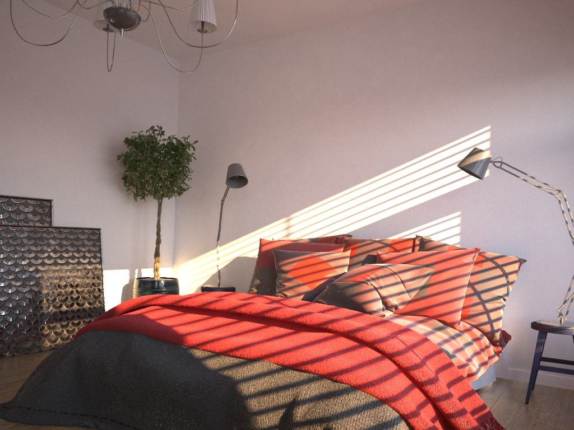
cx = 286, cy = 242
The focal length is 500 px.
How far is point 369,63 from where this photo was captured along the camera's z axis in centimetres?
426

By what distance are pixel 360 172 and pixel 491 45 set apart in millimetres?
1379

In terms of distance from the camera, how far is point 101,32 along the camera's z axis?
4.66 meters

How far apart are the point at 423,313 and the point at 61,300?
292 centimetres

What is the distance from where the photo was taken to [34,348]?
3909mm

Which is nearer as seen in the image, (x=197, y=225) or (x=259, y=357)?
(x=259, y=357)

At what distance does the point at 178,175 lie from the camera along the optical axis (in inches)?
189

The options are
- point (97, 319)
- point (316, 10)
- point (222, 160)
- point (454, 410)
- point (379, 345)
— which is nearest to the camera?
point (454, 410)

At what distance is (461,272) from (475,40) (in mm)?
1856

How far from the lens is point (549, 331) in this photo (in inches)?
118

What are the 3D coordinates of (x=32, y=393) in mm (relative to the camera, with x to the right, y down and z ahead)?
(-1317, 785, 2567)

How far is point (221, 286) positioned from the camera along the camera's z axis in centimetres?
475

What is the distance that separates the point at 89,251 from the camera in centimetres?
441

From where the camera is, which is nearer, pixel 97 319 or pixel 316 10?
pixel 97 319

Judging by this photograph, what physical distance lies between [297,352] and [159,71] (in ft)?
13.8

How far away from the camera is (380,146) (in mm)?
4191

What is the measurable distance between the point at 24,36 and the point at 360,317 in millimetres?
3615

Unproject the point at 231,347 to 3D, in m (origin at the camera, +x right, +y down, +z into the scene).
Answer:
(-0.24, 0.46, 2.18)

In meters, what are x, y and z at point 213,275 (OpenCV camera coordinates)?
(-0.76, 0.34, 5.18)

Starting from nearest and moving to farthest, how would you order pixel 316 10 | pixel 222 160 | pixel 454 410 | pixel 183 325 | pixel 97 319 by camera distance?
pixel 454 410, pixel 183 325, pixel 97 319, pixel 316 10, pixel 222 160

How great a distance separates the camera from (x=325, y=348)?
81.3 inches

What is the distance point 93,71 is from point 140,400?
3432 mm

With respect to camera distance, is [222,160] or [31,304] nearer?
[31,304]
